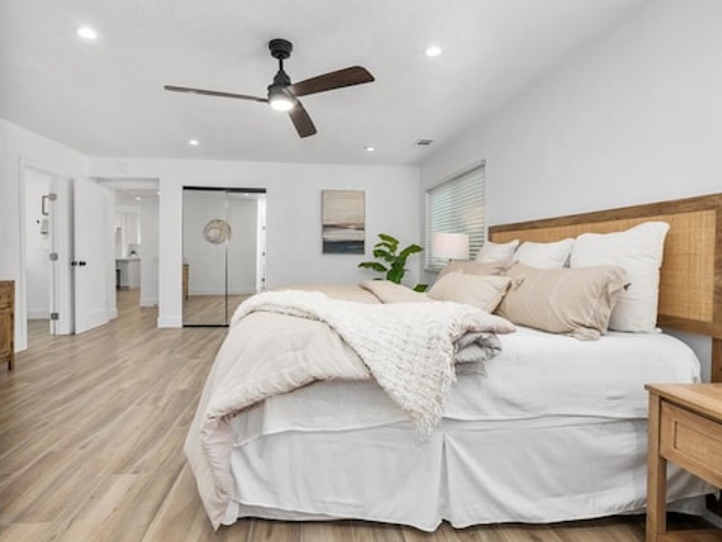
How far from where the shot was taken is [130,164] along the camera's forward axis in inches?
212

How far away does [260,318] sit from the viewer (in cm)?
189

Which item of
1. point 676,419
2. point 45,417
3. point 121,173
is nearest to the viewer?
point 676,419

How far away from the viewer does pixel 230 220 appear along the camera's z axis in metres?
5.71

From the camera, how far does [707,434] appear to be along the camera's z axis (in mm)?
1325

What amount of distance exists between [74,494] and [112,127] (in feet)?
12.0

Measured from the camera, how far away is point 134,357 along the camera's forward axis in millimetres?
3913

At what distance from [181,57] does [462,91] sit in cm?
211

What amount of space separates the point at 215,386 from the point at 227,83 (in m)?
2.36

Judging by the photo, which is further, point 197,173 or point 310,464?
point 197,173

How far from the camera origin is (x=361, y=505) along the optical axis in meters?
1.61

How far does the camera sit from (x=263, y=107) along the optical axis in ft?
11.5

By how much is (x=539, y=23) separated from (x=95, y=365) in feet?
14.3

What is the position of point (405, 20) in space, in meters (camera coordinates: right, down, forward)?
(0.24, -1.40, 2.18)

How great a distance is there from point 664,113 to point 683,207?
0.51 metres

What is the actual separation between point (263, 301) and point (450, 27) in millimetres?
1873

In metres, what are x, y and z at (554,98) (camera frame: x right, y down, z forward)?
(1.35, -1.22, 2.85)

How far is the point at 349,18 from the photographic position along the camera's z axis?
2.14 m

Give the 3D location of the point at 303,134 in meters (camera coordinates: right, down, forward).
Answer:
(-0.46, -1.07, 3.06)

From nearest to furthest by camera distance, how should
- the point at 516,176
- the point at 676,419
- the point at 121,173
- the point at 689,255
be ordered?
1. the point at 676,419
2. the point at 689,255
3. the point at 516,176
4. the point at 121,173

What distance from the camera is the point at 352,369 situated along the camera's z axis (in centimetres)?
148

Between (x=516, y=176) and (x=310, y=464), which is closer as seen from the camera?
(x=310, y=464)

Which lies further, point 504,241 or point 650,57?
point 504,241
